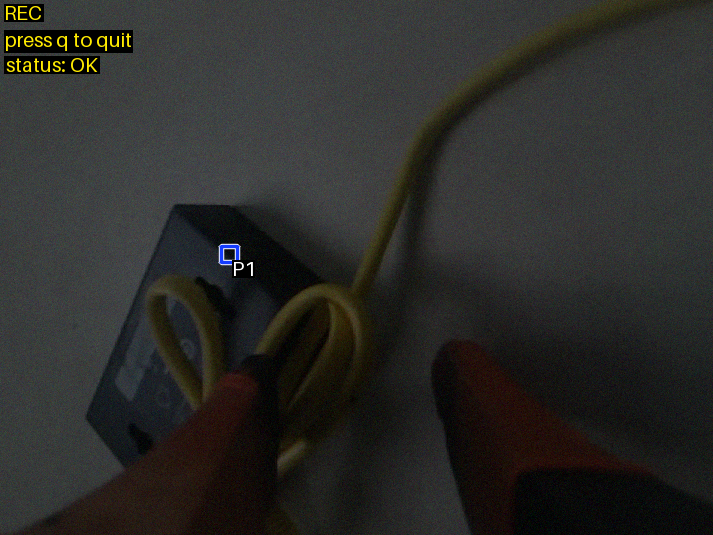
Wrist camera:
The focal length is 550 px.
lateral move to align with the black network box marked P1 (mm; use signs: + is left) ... 35
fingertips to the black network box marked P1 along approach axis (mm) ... 37
